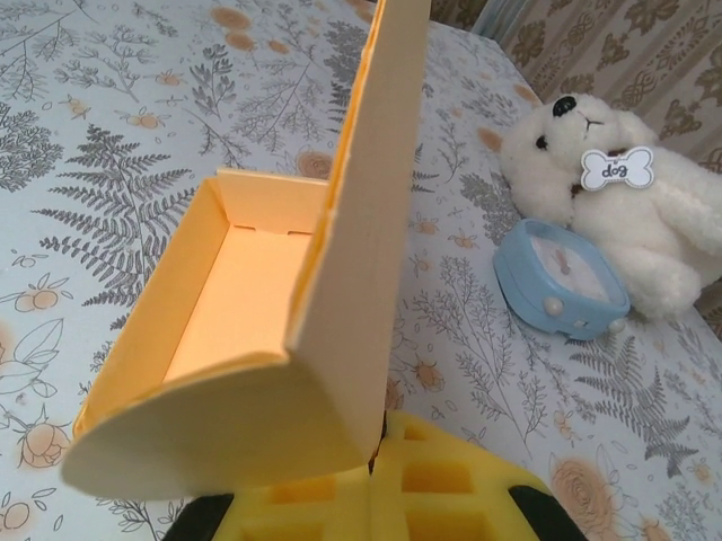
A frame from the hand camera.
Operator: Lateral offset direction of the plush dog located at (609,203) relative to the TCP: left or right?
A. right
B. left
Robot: A
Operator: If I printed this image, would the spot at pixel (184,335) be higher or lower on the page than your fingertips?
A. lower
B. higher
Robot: B
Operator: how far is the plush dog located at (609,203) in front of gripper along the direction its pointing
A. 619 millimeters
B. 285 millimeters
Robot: B
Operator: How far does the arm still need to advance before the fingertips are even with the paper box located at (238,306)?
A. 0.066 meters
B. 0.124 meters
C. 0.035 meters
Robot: B
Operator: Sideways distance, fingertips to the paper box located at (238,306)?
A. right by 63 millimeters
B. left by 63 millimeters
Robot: B
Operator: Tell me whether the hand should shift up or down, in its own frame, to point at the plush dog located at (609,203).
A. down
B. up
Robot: A
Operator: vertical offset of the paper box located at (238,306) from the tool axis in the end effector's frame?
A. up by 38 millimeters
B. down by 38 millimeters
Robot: B
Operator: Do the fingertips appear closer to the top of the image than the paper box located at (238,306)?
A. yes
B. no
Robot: B
